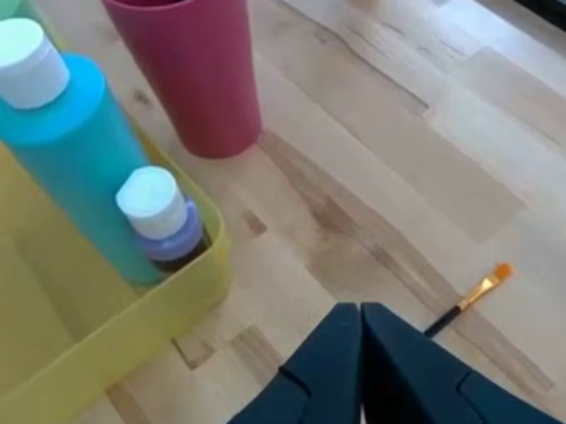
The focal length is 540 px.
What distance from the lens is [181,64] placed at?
0.965 ft

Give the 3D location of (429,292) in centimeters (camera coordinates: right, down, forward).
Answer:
(8.5, 4.6, 30.6)

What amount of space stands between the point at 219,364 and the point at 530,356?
169 millimetres

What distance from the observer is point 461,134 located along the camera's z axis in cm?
36.3

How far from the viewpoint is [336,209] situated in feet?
1.128

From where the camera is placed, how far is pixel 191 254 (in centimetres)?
26.8

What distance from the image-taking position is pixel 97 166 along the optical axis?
0.234 meters

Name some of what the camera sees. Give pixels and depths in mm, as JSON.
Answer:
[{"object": "brush", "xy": [466, 299], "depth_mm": 300}]

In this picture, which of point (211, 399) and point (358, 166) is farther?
point (358, 166)

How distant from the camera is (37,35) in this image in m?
0.207

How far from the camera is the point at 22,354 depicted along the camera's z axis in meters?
0.319

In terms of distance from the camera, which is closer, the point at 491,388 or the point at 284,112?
the point at 491,388

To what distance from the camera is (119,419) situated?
0.292 meters

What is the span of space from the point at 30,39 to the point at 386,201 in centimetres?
21.5

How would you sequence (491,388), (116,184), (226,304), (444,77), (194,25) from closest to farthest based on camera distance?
(491,388)
(116,184)
(194,25)
(226,304)
(444,77)

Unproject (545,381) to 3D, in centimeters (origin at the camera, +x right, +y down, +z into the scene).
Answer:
(13.7, 8.9, 27.2)

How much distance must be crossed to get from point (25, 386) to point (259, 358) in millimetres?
116

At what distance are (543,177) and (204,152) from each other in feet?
0.725
